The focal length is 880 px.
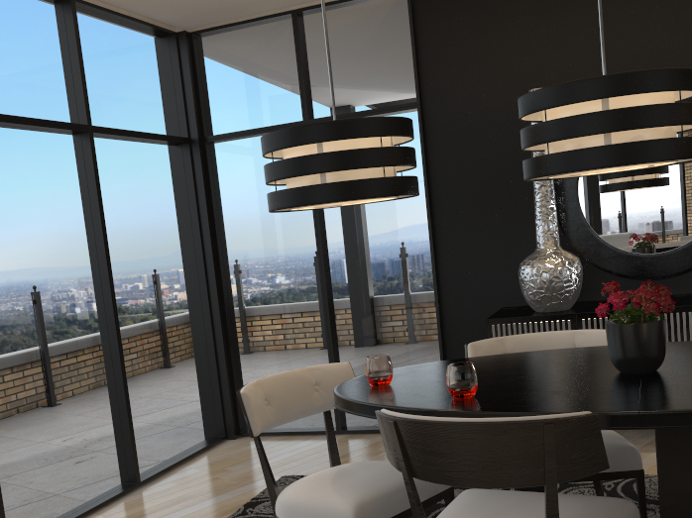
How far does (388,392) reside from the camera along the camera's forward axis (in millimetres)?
2919

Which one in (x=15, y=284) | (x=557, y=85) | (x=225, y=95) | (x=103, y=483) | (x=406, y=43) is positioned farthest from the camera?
(x=225, y=95)

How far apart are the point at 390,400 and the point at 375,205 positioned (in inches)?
116

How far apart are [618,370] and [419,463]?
35.1 inches

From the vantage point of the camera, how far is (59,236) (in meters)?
4.55

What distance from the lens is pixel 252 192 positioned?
5869 millimetres

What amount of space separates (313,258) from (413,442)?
137 inches

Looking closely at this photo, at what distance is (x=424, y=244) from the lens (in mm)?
5529

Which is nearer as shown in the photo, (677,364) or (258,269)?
(677,364)

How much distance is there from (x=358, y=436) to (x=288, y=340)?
0.80 m

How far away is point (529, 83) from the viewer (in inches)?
208

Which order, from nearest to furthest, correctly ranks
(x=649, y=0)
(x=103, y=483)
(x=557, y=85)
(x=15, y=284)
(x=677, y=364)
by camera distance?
(x=557, y=85), (x=677, y=364), (x=15, y=284), (x=103, y=483), (x=649, y=0)

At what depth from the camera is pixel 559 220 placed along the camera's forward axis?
17.2ft

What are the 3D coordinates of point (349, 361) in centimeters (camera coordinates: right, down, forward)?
(2, 67, 573)

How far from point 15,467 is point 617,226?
3.53 m

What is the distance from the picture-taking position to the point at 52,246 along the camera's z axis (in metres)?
4.48

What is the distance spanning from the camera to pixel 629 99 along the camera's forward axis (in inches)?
105

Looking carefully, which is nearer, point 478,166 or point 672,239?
point 672,239

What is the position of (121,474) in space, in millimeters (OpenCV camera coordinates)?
(-1273, 1221, 4816)

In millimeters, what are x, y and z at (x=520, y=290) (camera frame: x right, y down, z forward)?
(1057, 196, 5362)

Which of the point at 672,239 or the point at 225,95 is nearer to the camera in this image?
the point at 672,239

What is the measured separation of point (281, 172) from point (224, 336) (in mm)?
3105

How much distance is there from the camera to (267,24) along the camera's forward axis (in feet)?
18.9
